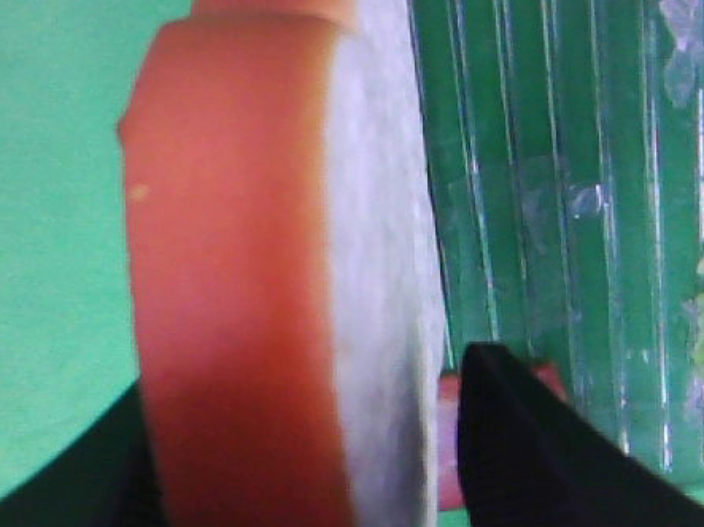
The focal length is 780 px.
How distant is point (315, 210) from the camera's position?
0.068m

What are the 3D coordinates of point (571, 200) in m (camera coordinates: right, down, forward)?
(0.057, -0.016, 0.205)

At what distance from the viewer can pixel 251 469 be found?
0.072 m

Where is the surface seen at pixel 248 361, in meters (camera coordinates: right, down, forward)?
(-0.009, 0.008, 0.068)

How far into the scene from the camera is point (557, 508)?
82mm

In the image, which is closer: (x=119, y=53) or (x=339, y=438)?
(x=339, y=438)

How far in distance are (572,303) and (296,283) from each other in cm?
16.3

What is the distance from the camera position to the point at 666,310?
216mm

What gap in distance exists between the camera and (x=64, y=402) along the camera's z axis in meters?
0.239

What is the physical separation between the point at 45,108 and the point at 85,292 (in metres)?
0.054

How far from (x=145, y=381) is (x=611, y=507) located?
46 mm

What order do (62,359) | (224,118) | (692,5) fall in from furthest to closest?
(62,359) > (692,5) > (224,118)

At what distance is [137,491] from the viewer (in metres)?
0.087

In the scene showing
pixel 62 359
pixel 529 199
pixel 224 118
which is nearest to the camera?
pixel 224 118

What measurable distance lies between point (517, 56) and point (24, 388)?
17.1 centimetres

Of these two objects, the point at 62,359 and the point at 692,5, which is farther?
the point at 62,359

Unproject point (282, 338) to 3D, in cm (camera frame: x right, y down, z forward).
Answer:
(-0.6, 0.6, 6.8)

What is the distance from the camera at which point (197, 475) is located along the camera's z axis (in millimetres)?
73

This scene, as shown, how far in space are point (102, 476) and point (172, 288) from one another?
0.027 m

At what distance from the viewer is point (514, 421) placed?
3.78 inches

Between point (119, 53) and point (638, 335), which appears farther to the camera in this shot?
point (638, 335)

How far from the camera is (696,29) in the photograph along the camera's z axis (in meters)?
0.186
